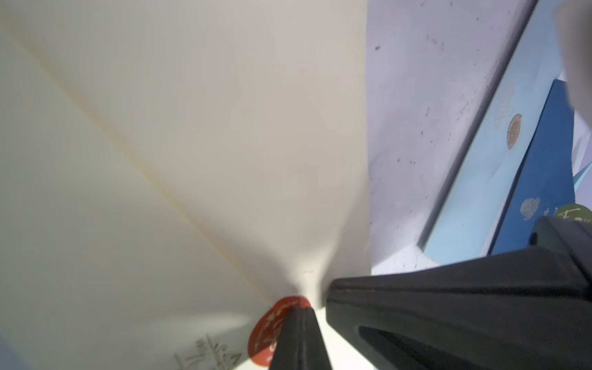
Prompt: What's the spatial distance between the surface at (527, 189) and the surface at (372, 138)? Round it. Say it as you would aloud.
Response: twenty-two centimetres

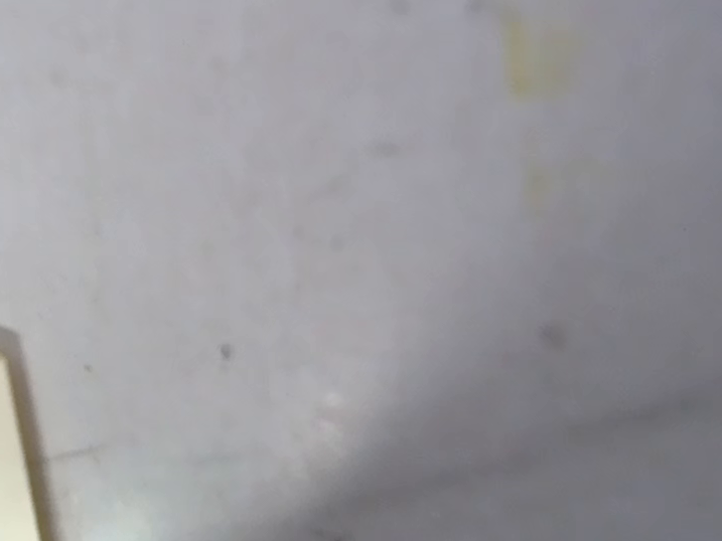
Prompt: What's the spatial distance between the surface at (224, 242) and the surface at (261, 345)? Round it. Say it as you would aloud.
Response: one centimetre

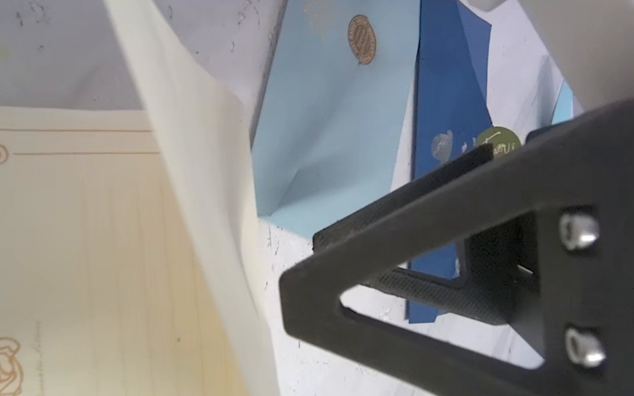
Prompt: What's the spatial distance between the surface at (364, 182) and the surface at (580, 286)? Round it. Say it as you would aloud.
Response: eighteen centimetres

